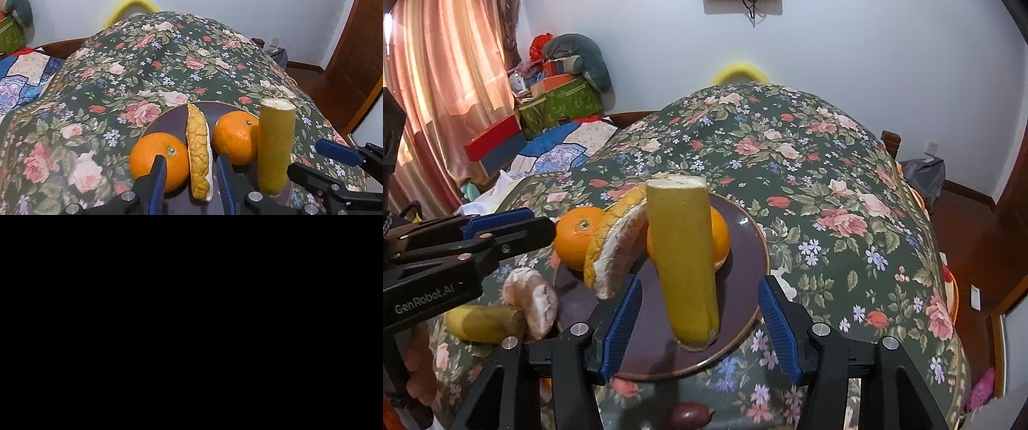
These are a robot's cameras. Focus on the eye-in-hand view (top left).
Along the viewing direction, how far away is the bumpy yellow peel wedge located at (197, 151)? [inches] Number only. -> 6.9
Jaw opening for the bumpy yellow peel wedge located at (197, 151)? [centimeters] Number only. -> 2.3
